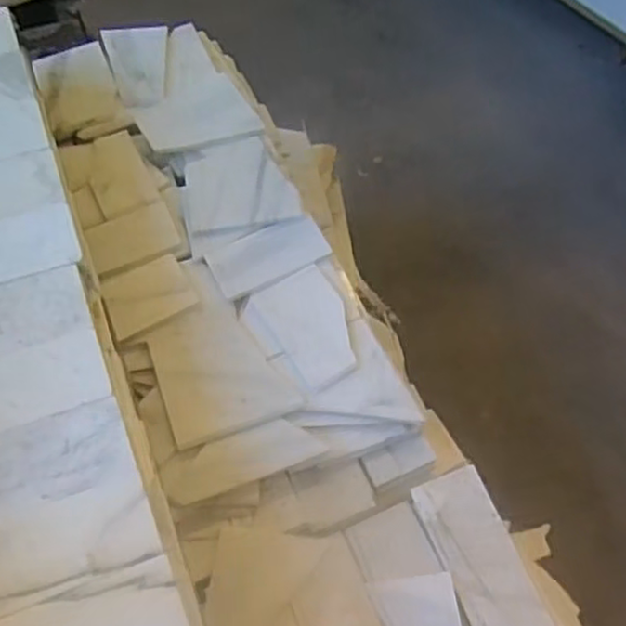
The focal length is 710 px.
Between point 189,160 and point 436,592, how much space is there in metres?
0.603

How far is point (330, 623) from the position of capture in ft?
2.202

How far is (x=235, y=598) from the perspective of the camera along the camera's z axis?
28.33 inches

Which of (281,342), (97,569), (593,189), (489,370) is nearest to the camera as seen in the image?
(97,569)

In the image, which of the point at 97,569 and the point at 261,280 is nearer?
the point at 97,569

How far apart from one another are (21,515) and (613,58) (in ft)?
5.999

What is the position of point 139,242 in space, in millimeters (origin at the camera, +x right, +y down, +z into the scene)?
(-212, -85, 867)

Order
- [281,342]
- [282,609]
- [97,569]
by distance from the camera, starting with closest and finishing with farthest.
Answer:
[97,569], [282,609], [281,342]

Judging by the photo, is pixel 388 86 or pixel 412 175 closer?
pixel 412 175

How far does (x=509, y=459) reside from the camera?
1.337 meters

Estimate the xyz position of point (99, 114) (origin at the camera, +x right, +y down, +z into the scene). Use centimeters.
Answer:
(-28.9, -26.9, 96.7)

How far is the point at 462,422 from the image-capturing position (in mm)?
1386

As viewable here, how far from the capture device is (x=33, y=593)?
560 mm

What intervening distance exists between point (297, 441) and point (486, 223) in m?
0.993

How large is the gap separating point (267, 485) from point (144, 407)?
0.529ft

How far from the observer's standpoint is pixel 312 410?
772mm

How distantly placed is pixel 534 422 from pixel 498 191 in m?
0.566

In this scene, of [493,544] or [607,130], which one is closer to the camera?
[493,544]

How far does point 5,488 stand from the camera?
1.973 feet

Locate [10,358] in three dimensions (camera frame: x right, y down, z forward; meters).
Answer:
(-0.282, 0.043, 0.660)

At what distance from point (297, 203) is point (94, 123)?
309mm

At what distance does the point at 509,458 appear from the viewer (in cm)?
133.9

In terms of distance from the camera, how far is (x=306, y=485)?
2.546 feet
